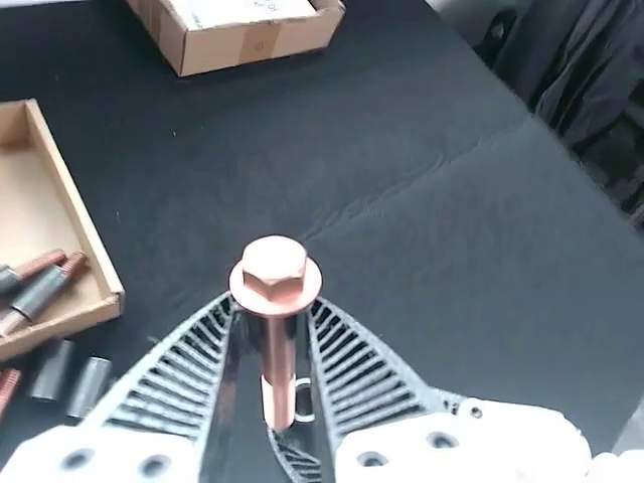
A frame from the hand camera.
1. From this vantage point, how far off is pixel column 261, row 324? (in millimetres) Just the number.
115
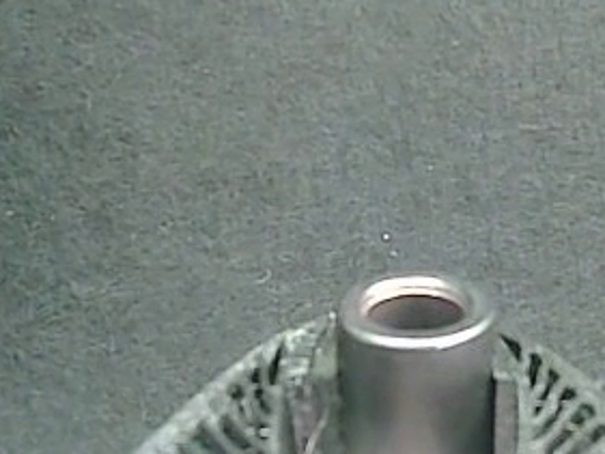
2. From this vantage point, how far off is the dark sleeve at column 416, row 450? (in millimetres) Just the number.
121
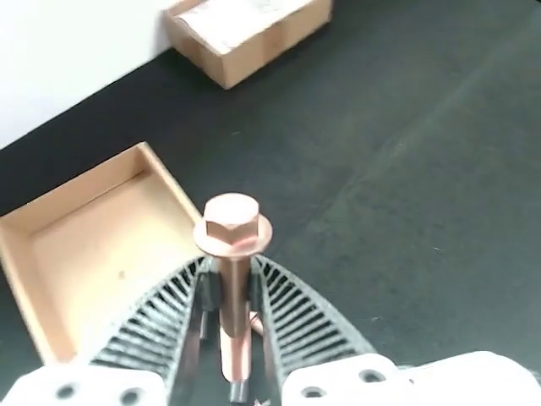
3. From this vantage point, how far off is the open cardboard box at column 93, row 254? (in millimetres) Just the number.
359
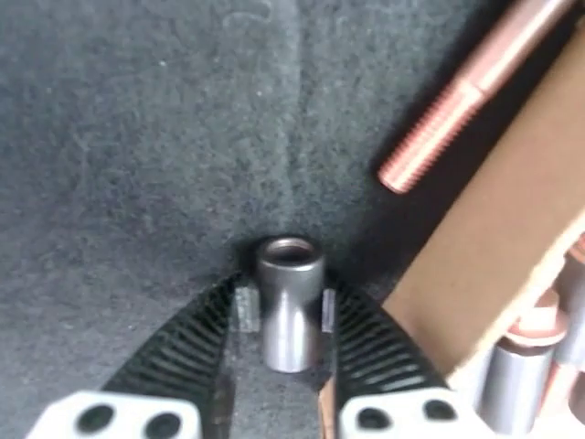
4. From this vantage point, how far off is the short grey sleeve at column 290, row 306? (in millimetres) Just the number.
121
